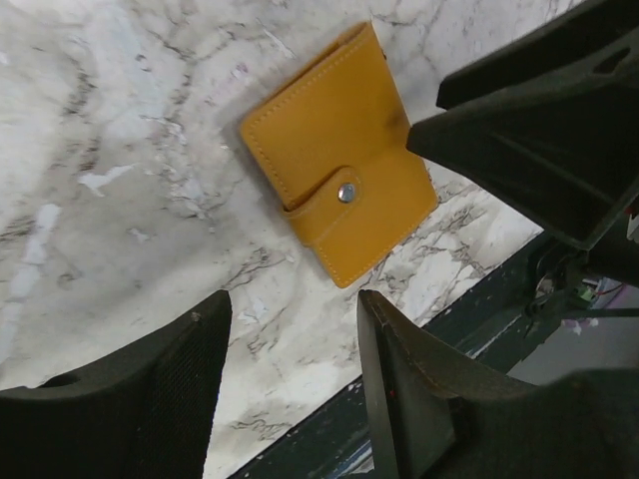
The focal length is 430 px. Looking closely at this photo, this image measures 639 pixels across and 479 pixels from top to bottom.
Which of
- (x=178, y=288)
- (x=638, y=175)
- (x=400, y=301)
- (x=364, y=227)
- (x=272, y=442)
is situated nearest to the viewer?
(x=638, y=175)

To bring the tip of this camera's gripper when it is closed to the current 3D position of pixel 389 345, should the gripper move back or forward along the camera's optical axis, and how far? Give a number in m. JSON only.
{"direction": "back", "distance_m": 0.054}

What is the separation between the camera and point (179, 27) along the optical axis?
0.503 ft

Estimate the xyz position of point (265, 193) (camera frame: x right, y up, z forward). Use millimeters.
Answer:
(-24, 21, 194)

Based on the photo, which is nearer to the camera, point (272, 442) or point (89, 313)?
point (89, 313)

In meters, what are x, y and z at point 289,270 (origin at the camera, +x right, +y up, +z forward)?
(-0.015, -0.016, 0.216)

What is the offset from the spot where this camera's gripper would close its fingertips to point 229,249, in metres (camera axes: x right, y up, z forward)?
(-0.031, 0.016, 0.044)

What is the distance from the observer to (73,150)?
0.479 feet

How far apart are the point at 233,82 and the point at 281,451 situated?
207 mm

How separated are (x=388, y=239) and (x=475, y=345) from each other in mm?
172

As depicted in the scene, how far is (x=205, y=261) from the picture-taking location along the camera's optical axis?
18.8 cm

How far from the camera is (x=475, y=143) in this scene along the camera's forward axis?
0.541ft

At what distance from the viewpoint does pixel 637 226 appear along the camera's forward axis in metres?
0.149

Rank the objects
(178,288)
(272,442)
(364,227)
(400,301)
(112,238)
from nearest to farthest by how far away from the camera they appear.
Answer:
1. (112,238)
2. (178,288)
3. (364,227)
4. (272,442)
5. (400,301)

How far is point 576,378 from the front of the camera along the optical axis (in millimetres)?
34

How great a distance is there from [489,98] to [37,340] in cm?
18.7

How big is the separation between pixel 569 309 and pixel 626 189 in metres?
0.341

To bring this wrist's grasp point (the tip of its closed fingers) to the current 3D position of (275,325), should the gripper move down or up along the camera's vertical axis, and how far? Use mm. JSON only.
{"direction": "down", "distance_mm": 24}

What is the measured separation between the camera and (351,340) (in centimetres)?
26.1

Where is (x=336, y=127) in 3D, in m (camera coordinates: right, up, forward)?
(0.008, 0.049, 0.189)

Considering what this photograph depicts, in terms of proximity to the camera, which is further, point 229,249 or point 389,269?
point 389,269

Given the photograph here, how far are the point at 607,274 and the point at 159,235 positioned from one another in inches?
15.57

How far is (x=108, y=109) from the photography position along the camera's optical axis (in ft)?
0.487

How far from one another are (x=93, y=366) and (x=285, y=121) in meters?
0.122

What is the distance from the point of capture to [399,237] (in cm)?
23.4

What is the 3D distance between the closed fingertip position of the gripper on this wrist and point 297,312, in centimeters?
8.1

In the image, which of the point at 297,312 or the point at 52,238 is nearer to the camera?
the point at 52,238
